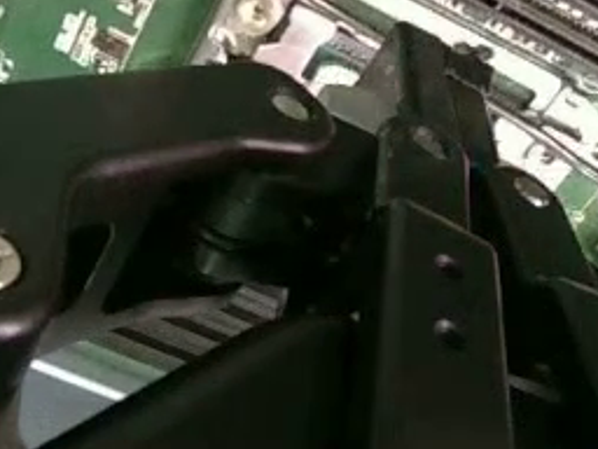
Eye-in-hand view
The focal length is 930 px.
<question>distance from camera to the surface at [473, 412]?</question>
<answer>roughly 3.0 in</answer>
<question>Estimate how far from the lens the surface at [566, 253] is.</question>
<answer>roughly 4.5 in</answer>
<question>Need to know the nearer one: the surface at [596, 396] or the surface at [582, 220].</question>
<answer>the surface at [596, 396]</answer>
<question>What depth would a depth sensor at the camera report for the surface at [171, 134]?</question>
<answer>roughly 3.8 in</answer>
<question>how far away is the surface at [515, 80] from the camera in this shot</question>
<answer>roughly 7.5 in</answer>
